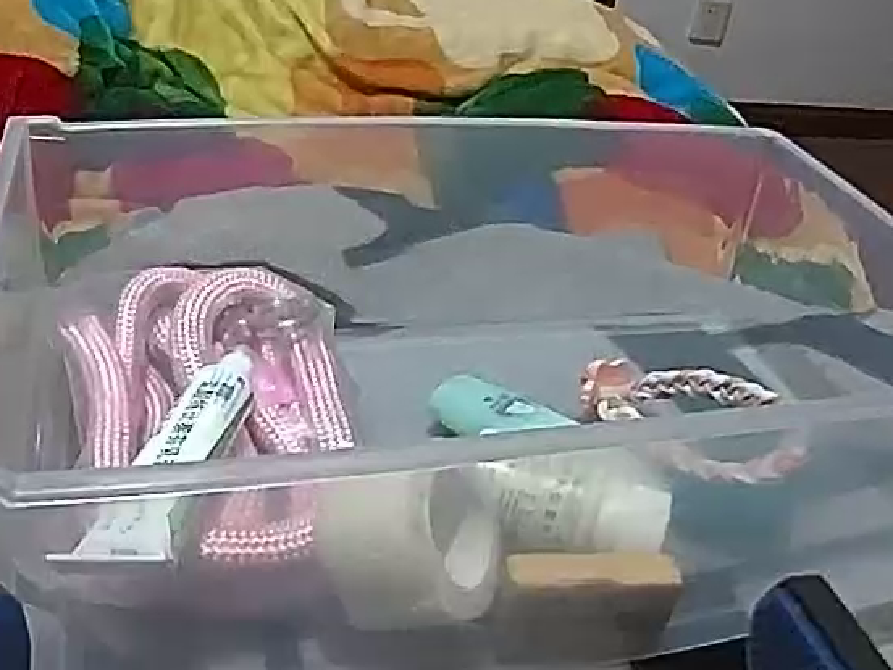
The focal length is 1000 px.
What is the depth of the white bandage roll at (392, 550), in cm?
18.3
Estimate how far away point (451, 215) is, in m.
0.31
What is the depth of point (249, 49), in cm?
80.4
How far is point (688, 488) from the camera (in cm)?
18.3
